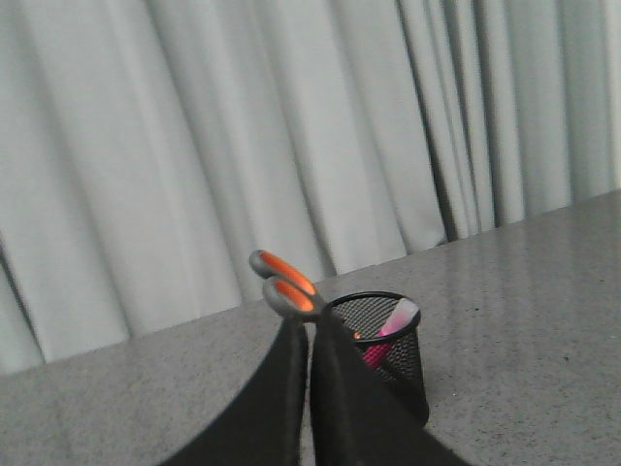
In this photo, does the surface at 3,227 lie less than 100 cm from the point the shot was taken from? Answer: Yes
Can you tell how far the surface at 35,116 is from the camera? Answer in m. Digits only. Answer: 0.578
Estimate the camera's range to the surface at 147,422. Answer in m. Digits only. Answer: 0.472
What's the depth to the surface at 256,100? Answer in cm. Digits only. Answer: 67.3
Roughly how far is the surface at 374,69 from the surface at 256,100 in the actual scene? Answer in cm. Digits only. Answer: 20.8
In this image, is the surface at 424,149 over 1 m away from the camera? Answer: No
